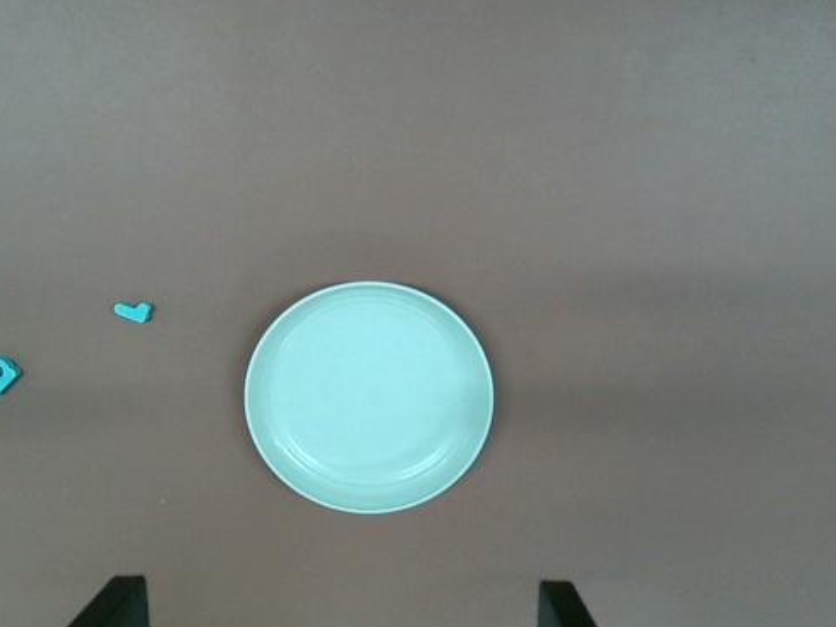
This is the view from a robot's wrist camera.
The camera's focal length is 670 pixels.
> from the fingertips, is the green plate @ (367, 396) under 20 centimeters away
No
